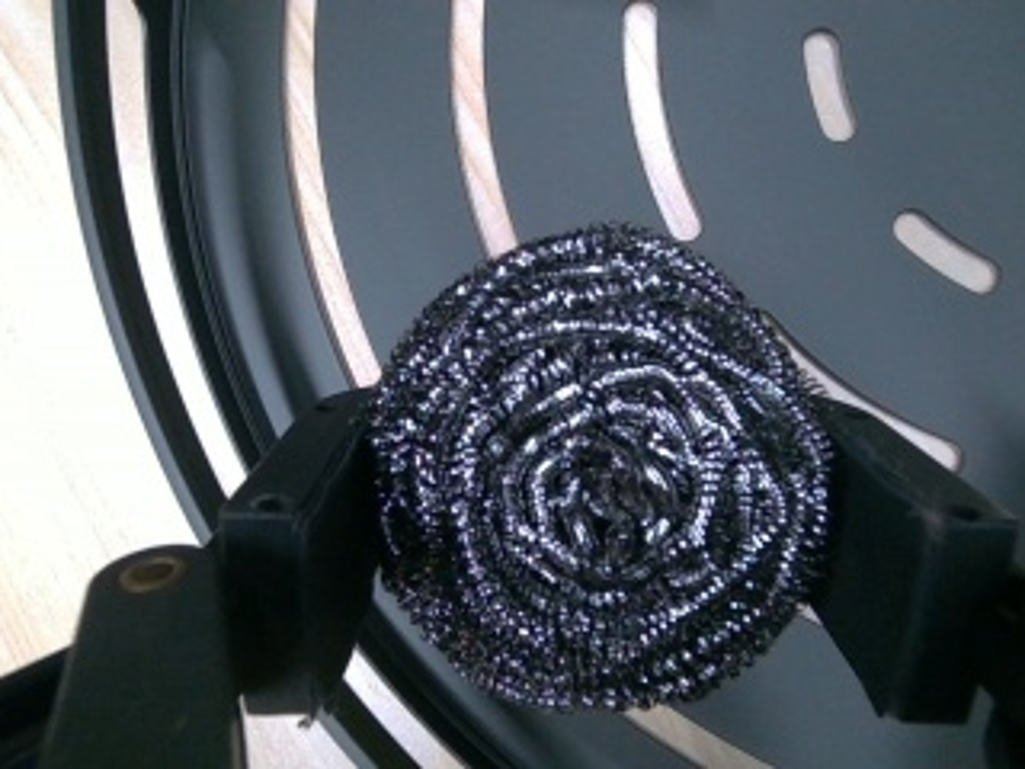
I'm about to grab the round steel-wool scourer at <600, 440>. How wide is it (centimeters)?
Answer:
4.8 cm.
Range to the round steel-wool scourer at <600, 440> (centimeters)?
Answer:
6.8 cm.
